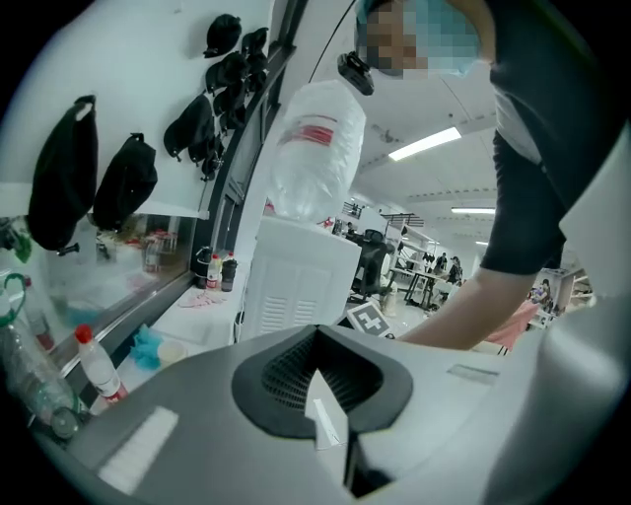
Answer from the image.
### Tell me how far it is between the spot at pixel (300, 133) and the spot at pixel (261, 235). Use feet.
1.0

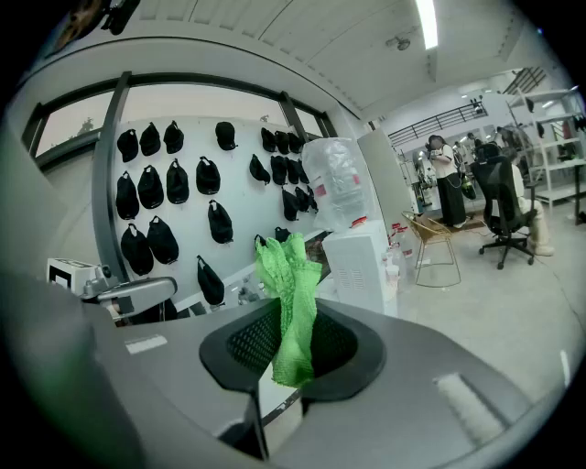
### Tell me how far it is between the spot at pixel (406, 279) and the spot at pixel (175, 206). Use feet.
6.9

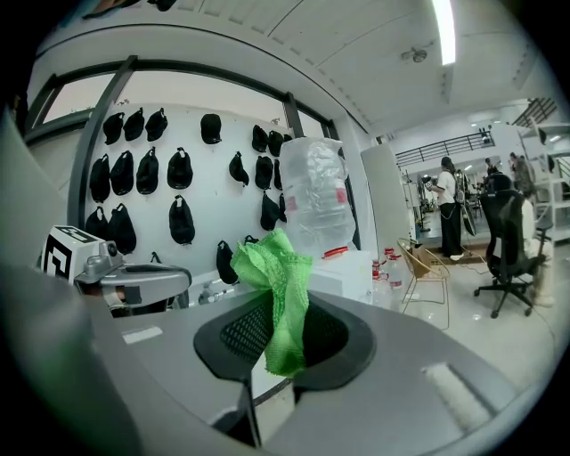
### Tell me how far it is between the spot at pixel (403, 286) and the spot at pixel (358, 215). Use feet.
3.6

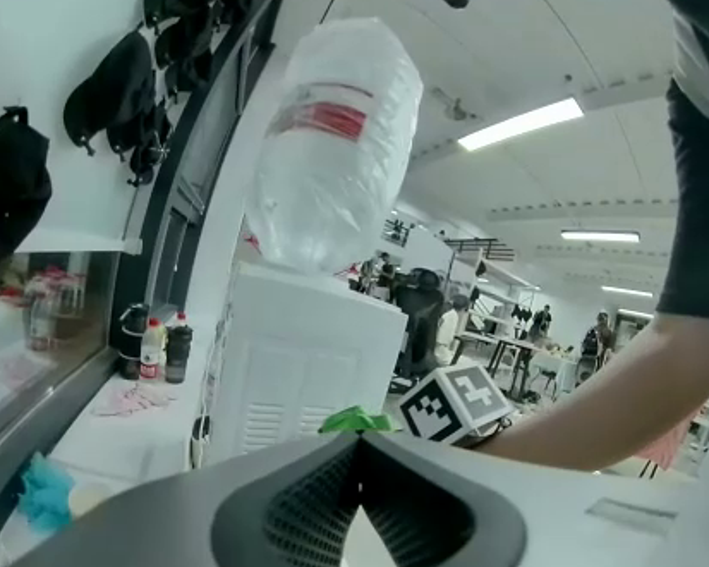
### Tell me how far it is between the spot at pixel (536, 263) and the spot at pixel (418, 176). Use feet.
10.4

